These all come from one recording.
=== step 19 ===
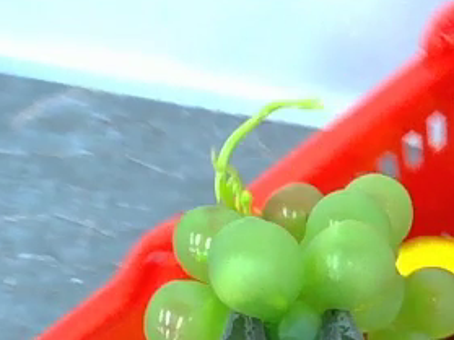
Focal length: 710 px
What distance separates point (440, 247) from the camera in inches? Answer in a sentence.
From the viewpoint of this photo, point (440, 247) is 13.3 inches away.

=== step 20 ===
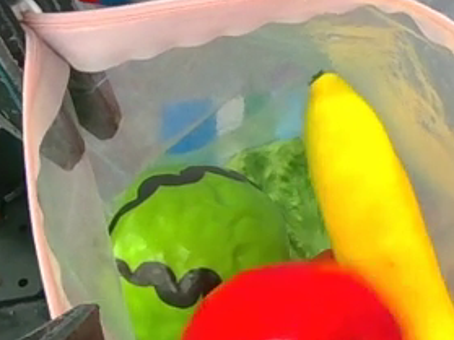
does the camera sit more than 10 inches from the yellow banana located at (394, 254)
No

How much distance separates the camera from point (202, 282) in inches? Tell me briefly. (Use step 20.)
Looking through the camera, point (202, 282) is about 9.4 inches away.

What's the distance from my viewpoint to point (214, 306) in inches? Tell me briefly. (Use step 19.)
Measured from the camera, point (214, 306) is 5.9 inches away.

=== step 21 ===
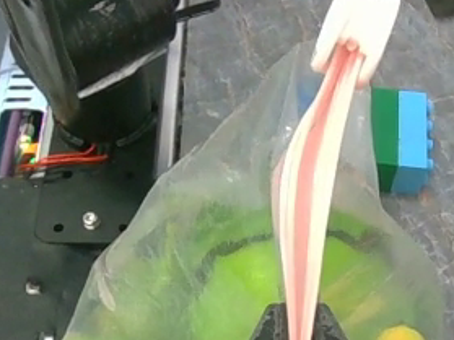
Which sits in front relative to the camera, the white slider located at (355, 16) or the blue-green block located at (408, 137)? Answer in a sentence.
Depth-wise, of the white slider located at (355, 16) and the blue-green block located at (408, 137), the nearer is the white slider.

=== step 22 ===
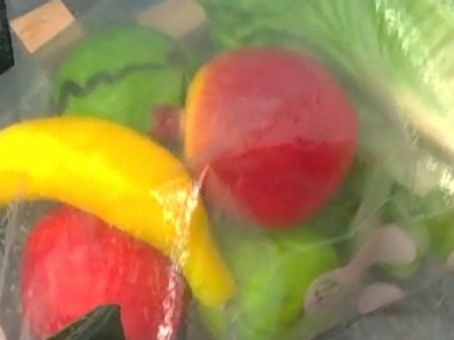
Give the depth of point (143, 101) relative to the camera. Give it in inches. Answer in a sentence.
The estimated depth of point (143, 101) from the camera is 11.8 inches.

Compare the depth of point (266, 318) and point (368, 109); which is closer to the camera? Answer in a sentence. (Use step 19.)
Of point (368, 109) and point (266, 318), the one nearer the lens is point (266, 318).

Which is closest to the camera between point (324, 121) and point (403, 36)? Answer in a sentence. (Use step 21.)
Between point (324, 121) and point (403, 36), the lens is nearest to point (324, 121).

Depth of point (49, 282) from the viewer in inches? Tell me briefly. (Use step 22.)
Point (49, 282) is at a depth of 11.4 inches.

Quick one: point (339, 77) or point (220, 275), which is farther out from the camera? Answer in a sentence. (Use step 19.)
In terms of distance to the camera, between point (220, 275) and point (339, 77) the larger belongs to point (339, 77).

